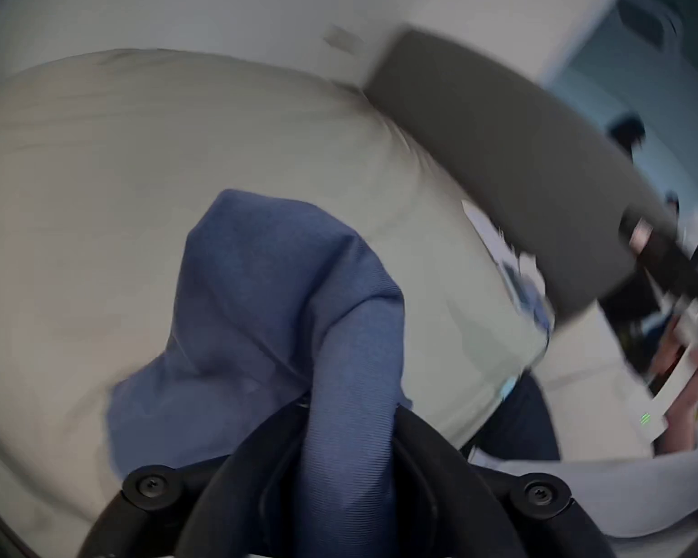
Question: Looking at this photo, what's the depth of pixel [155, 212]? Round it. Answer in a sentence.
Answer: The camera is separated from pixel [155, 212] by 25cm.

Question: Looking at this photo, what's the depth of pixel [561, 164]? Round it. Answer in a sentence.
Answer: The camera is separated from pixel [561, 164] by 54cm.

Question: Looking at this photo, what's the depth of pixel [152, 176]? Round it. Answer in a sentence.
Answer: The camera is separated from pixel [152, 176] by 27cm.

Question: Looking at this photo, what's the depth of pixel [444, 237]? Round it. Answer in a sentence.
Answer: The camera is separated from pixel [444, 237] by 53cm.

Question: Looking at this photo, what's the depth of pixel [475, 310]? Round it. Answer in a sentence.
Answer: The camera is separated from pixel [475, 310] by 42cm.

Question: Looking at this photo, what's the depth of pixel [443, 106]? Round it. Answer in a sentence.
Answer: The camera is separated from pixel [443, 106] by 82cm.

